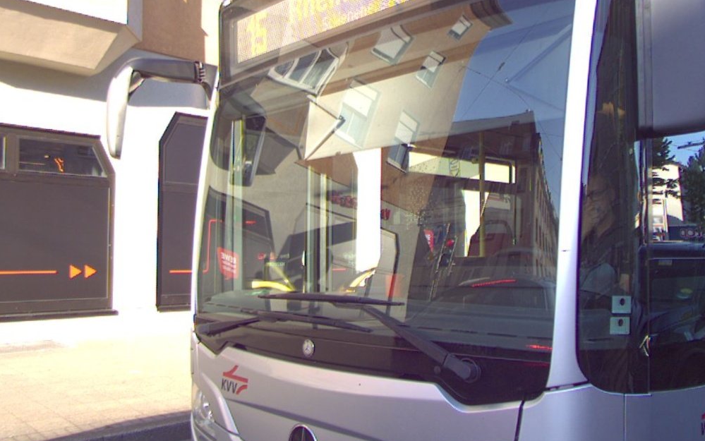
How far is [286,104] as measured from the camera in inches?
152

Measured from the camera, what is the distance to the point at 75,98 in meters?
9.39

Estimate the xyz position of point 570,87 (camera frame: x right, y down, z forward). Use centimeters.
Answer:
(71, -42, 239)

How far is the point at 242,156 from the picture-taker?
4.23 metres

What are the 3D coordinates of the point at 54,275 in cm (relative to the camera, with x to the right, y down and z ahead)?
(-406, 72, 922)

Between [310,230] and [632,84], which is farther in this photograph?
[310,230]

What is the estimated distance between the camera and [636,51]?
8.20ft

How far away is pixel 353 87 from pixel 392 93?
0.29m

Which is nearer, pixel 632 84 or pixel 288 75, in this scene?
pixel 632 84

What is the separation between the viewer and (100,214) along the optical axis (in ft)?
31.8

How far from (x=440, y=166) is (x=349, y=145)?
784 millimetres

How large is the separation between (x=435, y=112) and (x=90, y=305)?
25.7ft

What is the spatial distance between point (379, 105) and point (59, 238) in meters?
7.32

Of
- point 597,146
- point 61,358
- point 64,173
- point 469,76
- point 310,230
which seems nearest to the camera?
point 597,146

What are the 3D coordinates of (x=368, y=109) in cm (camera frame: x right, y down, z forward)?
(7, -50, 331)

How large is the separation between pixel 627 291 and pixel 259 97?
2.10 metres

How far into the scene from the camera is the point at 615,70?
2.43m

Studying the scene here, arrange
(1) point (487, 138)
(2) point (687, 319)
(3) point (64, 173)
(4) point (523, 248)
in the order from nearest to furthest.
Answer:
1. (4) point (523, 248)
2. (2) point (687, 319)
3. (1) point (487, 138)
4. (3) point (64, 173)

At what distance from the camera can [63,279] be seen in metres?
9.30

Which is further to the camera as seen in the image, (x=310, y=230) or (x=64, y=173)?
(x=64, y=173)

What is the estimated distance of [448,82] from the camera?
300cm

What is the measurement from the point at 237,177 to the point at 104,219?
244 inches

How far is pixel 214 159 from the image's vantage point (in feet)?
12.9
